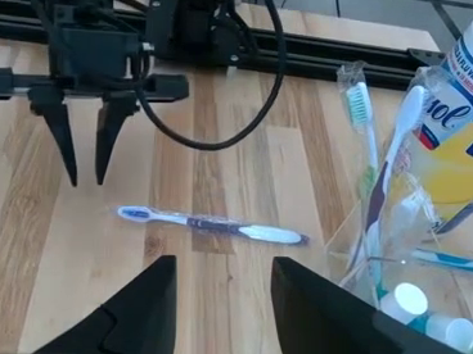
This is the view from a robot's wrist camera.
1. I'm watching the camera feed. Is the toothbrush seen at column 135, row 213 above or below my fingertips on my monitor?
above
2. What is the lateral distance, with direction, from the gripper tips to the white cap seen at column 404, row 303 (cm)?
right 13.4 cm
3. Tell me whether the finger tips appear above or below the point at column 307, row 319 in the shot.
above
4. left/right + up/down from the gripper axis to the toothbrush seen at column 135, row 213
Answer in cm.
left 5.7 cm / down 9.4 cm
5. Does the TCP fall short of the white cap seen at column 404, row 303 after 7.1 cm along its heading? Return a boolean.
true
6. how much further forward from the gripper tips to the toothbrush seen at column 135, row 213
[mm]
270 mm
